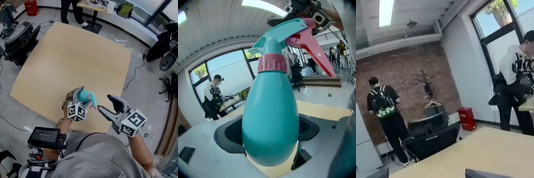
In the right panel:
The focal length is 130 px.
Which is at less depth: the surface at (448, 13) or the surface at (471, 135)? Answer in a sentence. Checking the surface at (448, 13) against the surface at (471, 135), the one with less depth is the surface at (471, 135).
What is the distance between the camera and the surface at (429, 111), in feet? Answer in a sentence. The surface at (429, 111) has a depth from the camera of 10.1 ft.
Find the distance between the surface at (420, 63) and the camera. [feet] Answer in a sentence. From the viewpoint of this photo, the surface at (420, 63) is 10.8 ft away.
